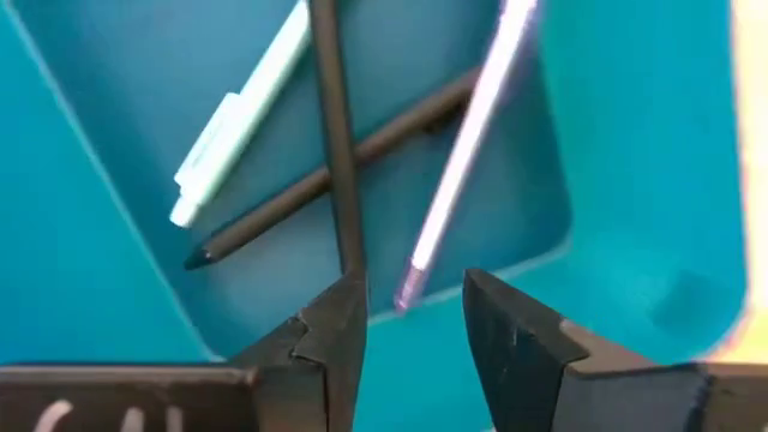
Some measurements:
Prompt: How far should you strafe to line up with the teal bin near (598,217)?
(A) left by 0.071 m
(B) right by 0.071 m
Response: (B)

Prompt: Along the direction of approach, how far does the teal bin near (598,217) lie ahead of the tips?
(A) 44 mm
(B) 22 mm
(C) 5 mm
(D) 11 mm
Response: (A)

